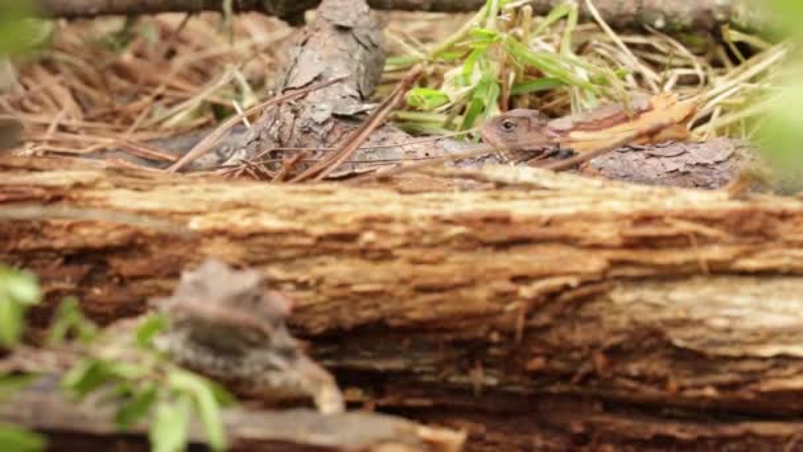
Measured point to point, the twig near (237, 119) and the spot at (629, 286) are 14 cm apart.
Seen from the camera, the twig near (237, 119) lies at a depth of 36 cm.
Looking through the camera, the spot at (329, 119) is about 35 cm away.
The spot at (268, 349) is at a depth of 25 cm.
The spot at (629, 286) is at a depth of 27 cm.
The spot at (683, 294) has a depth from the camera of 27 cm.
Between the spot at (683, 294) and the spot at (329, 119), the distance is 12 cm.
